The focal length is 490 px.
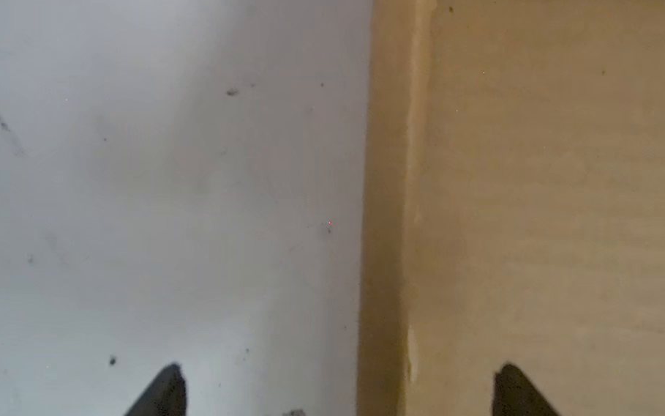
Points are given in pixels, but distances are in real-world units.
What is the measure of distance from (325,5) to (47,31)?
82 millimetres

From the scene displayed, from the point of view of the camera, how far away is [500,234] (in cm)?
13.2

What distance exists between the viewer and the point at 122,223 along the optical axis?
0.146m

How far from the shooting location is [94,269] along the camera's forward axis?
0.150 m

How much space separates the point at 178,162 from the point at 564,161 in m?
0.103

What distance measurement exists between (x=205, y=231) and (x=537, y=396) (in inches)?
3.58

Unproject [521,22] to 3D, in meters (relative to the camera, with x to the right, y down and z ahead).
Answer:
(0.048, -0.044, 0.119)

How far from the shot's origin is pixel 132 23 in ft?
0.436

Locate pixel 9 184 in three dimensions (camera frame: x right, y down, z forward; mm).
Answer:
(-96, -8, 148)

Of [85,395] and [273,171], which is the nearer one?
[273,171]

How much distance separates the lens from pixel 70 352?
0.156 metres

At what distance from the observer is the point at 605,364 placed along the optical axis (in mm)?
135

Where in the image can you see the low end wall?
(393, 172)

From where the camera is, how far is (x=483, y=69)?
0.123 metres

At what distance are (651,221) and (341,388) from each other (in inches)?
3.57

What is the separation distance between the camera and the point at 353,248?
138mm

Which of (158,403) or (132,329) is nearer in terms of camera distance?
(158,403)

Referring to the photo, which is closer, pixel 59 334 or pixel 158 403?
pixel 158 403
